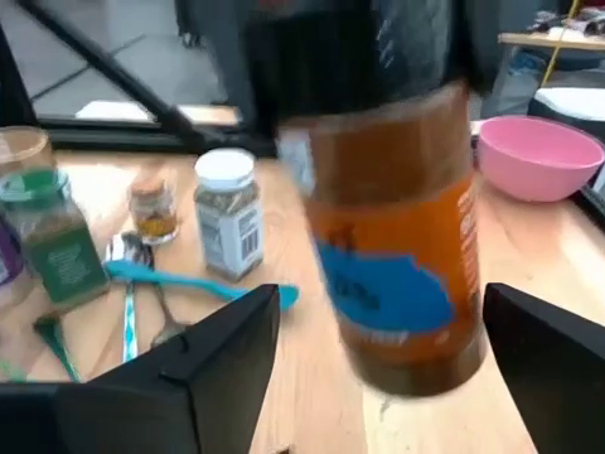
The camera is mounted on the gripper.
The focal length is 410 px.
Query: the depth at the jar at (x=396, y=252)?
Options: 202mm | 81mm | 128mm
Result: 81mm
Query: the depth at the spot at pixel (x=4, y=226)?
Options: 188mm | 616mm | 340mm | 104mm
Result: 340mm
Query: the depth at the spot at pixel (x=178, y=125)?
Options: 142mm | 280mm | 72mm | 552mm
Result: 552mm
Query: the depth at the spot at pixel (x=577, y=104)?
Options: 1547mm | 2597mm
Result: 1547mm
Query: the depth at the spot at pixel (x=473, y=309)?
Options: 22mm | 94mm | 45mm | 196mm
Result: 94mm
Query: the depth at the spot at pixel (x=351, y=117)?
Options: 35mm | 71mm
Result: 71mm
